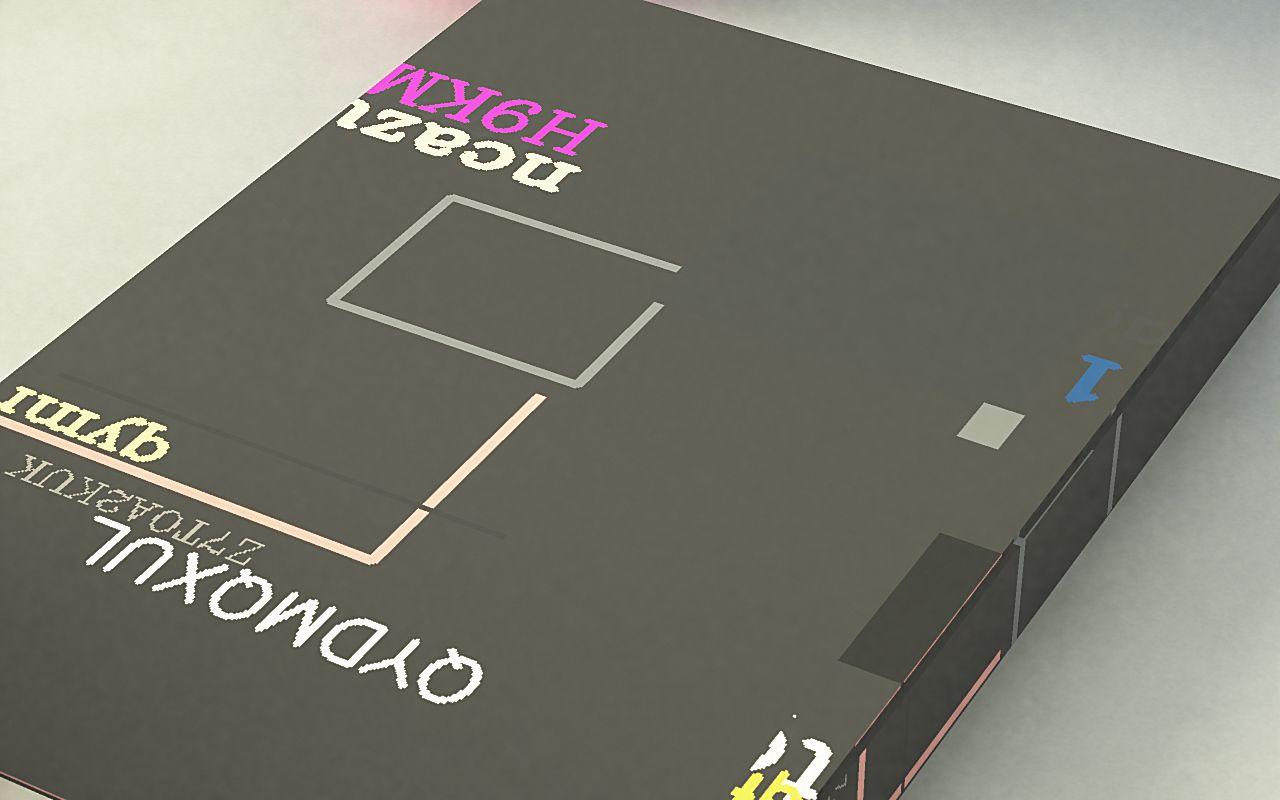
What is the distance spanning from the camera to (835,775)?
1.286 ft

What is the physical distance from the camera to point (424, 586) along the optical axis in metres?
0.420

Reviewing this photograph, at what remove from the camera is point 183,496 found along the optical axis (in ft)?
1.429

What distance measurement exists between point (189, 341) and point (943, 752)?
0.127 meters

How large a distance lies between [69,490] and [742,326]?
0.101m

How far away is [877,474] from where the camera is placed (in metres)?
0.439

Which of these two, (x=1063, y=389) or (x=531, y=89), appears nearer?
(x=1063, y=389)

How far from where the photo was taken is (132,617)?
0.415 metres

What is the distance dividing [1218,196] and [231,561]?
0.560ft

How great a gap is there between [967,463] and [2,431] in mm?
135

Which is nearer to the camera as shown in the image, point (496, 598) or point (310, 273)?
point (496, 598)

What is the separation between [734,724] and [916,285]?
0.335ft

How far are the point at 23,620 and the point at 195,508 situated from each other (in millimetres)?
31

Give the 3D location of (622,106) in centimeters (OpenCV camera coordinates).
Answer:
(-0.3, -4.8, 51.9)

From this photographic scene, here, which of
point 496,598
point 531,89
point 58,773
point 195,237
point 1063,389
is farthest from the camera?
point 531,89

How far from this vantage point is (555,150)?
508mm

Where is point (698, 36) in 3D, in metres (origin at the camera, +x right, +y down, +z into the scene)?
(0.010, -0.061, 0.538)

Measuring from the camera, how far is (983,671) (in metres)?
0.431

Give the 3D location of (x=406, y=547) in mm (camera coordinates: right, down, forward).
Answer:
(-31, 20, 426)

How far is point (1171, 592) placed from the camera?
0.448 meters

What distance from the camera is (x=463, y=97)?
0.521 meters

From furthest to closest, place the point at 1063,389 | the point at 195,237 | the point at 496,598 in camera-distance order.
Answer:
1. the point at 195,237
2. the point at 1063,389
3. the point at 496,598

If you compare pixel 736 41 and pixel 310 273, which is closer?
pixel 310 273
